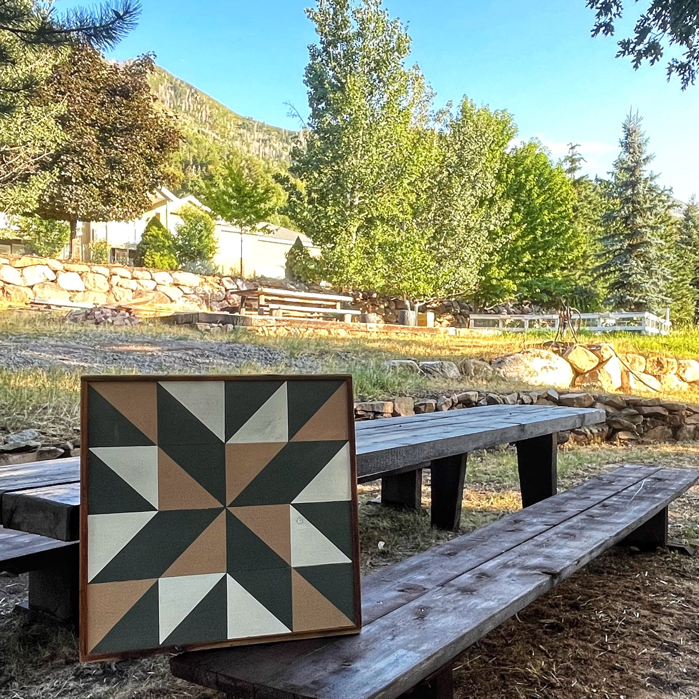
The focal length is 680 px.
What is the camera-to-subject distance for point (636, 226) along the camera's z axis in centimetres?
1964

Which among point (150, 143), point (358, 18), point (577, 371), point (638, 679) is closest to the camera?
point (638, 679)

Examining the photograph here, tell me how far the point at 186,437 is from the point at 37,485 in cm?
66

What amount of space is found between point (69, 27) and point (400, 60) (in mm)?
15090

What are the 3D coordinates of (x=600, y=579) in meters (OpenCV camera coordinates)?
(1.13, 1.04, 2.97)

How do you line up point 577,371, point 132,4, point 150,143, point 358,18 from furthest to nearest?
1. point 150,143
2. point 358,18
3. point 577,371
4. point 132,4

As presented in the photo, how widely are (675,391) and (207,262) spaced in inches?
824

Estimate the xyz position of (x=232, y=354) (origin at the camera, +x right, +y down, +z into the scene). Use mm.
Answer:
(-1338, 55, 7913)

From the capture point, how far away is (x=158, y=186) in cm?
2171

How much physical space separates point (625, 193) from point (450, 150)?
5.36 m

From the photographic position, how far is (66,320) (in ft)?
35.2

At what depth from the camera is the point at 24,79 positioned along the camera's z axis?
6212 millimetres

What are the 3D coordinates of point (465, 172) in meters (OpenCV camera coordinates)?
(3.28, -4.97, 18.99)

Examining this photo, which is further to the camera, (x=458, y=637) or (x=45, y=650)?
(x=45, y=650)

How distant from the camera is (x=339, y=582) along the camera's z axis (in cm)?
143

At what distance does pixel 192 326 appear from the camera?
11247mm

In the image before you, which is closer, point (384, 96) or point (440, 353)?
point (440, 353)

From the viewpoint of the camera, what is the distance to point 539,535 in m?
2.24

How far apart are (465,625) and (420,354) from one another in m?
7.86

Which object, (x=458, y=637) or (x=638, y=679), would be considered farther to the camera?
(x=638, y=679)

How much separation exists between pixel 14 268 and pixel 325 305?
6.81 meters

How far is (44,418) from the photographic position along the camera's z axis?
4.09 metres

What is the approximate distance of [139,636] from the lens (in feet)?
4.26
